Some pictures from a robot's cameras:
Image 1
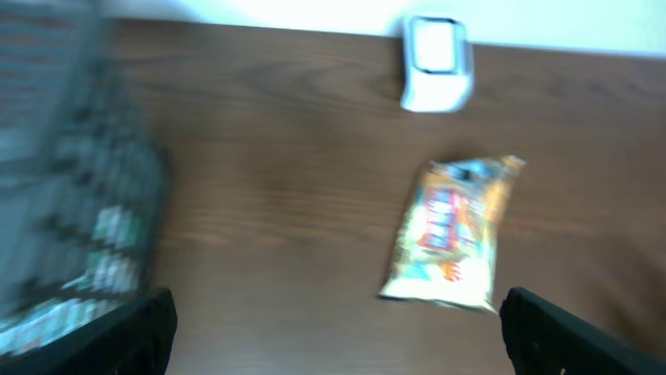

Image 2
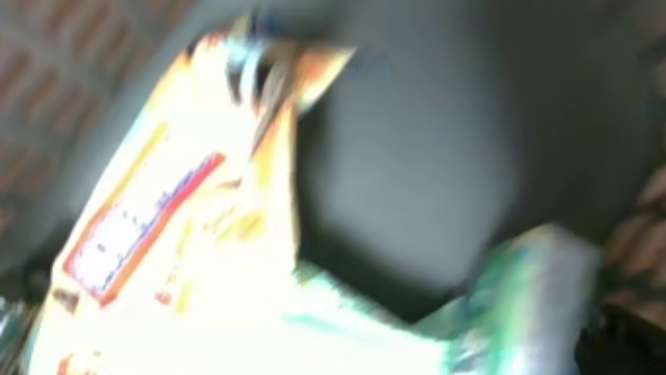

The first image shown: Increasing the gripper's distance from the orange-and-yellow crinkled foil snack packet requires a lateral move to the left.
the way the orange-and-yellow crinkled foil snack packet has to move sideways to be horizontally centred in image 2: right.
